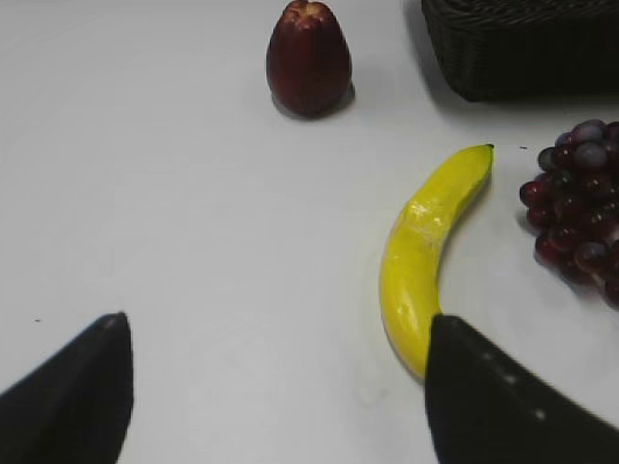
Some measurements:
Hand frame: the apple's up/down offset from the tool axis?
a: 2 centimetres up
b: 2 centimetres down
a
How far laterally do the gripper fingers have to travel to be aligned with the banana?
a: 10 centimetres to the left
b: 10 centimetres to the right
b
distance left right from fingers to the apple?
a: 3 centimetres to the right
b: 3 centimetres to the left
a
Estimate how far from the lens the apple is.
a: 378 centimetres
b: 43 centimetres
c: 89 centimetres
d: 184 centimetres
b
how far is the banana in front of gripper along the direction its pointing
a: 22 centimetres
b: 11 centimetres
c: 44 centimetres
a
